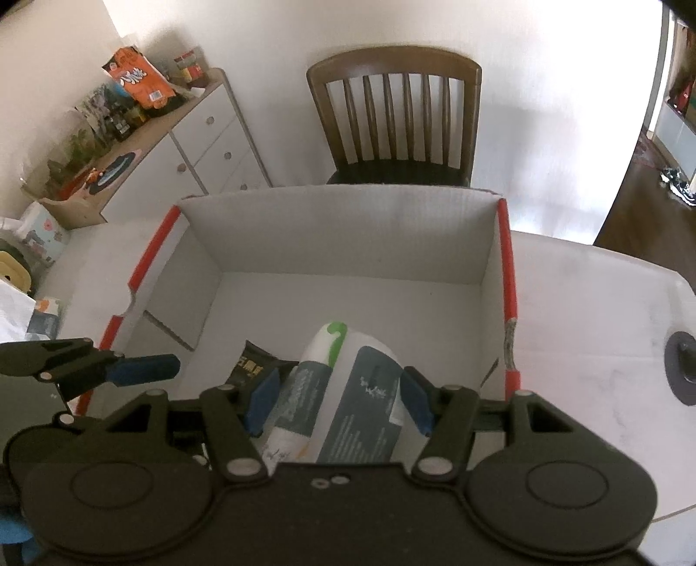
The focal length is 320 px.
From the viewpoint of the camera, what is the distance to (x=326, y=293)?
1.015 ft

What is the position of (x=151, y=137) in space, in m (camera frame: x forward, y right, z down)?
(0.638, -0.473, -0.400)

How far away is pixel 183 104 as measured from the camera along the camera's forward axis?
0.719 meters

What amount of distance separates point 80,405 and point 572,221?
1.362 metres

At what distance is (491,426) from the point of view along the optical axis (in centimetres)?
8.2

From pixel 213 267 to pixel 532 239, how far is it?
1.124ft

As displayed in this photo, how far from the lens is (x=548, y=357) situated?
0.764ft

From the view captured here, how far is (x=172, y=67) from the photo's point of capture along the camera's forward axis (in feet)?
2.287

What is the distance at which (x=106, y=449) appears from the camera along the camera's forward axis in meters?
0.051

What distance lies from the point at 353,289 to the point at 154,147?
2.139 ft

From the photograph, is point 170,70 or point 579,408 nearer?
point 579,408

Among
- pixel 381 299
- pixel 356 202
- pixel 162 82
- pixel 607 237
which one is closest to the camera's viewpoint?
pixel 356 202

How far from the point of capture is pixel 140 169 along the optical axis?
0.591 meters

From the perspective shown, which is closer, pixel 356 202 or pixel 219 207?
pixel 356 202

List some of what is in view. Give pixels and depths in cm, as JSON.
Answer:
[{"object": "grey-white pouch", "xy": [348, 401], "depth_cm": 19.5}]

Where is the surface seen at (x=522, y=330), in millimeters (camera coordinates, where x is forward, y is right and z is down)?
(251, 159, 28)

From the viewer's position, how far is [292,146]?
1.019 metres

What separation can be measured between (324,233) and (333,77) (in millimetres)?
690
